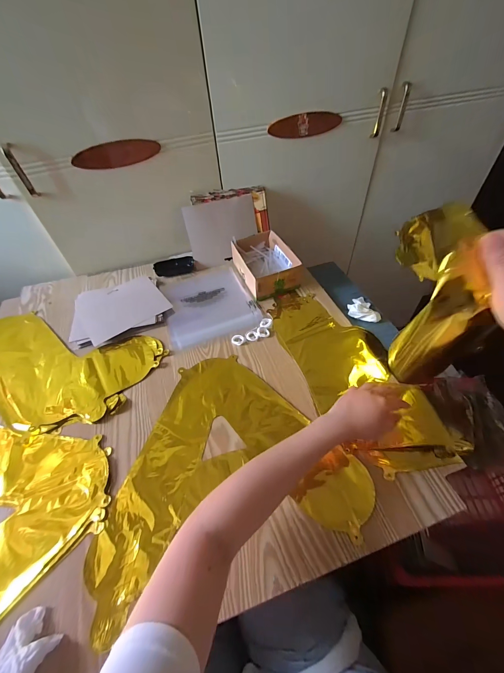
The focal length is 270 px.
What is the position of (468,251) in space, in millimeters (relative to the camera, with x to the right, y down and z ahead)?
(200, -79, 253)

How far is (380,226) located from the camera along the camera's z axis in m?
0.985

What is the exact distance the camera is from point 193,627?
8.95 inches

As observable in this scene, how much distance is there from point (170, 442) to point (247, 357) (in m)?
0.217

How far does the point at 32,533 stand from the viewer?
391 mm

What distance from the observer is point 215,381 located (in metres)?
0.541

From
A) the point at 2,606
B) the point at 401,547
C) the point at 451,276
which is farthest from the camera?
the point at 401,547

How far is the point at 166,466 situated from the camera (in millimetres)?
447

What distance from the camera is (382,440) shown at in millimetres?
442

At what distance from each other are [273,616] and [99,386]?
501mm

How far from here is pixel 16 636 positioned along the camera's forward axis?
1.052 ft

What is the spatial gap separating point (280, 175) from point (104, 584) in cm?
94.1

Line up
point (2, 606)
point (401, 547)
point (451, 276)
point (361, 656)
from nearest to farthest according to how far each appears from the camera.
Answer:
point (451, 276) → point (2, 606) → point (361, 656) → point (401, 547)

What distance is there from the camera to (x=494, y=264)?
0.783ft

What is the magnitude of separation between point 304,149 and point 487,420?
0.855 meters

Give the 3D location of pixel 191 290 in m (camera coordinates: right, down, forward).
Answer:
(-0.161, -0.121, 0.726)

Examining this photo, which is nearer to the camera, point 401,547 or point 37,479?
point 37,479

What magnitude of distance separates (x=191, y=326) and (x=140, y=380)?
0.167 metres

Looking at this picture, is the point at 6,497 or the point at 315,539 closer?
the point at 315,539

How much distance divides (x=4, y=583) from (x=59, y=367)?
0.355 m

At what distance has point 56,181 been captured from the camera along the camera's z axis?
25.37 inches

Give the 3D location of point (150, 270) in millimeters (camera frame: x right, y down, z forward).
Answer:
(-287, -186, 778)

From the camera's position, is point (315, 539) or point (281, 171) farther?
point (281, 171)
